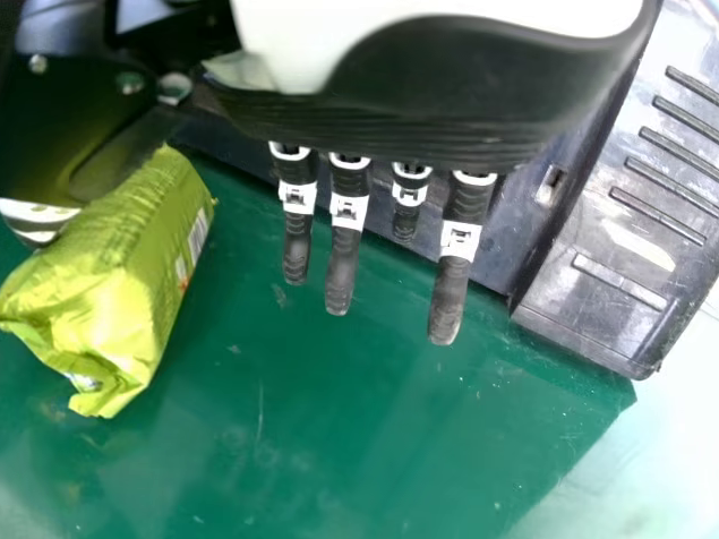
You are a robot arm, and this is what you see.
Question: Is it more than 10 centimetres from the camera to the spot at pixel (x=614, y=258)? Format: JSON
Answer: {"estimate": true}

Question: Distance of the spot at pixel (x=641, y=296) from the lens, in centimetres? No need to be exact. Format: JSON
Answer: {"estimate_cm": 19}

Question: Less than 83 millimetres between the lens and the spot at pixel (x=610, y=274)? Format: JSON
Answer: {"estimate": false}

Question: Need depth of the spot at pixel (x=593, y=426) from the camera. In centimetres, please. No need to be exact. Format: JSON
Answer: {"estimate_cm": 19}

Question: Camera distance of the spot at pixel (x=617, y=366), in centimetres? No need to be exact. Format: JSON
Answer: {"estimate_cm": 21}

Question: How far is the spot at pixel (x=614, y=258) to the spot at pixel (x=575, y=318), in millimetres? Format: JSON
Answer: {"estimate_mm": 40}

